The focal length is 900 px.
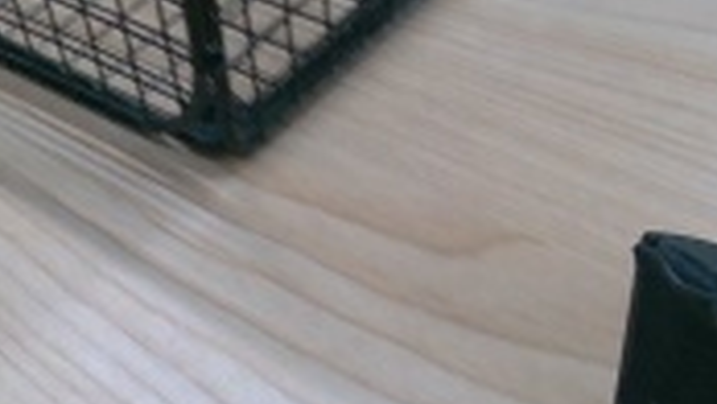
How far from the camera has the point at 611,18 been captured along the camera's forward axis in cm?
23.6

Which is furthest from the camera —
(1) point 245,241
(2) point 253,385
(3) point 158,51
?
(3) point 158,51

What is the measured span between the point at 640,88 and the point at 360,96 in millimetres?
63

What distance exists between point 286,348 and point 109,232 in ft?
0.165

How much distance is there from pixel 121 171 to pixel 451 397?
9.2 cm

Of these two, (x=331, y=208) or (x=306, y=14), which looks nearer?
(x=331, y=208)

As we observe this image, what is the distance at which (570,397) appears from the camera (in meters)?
0.160

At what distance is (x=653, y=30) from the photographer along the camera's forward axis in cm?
23.2

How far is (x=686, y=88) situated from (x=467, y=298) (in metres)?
0.079

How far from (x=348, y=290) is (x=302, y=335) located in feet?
0.046

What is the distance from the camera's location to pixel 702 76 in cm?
21.9

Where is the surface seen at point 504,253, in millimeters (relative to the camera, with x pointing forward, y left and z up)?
(183, -28, -10)

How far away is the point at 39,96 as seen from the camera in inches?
8.83

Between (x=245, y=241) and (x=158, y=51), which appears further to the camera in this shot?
(x=158, y=51)

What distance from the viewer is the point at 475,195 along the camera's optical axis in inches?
7.64

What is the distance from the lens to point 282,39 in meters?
0.236

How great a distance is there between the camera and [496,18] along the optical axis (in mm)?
239

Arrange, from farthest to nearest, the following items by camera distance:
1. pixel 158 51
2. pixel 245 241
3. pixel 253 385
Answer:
1. pixel 158 51
2. pixel 245 241
3. pixel 253 385

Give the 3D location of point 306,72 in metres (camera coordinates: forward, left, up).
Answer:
(0.214, 0.013, 0.031)

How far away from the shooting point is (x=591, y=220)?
188 millimetres

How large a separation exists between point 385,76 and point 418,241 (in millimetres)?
54

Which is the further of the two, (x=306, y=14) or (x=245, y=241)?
(x=306, y=14)

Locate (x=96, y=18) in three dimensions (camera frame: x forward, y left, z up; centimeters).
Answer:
(24.4, 7.3, 5.2)
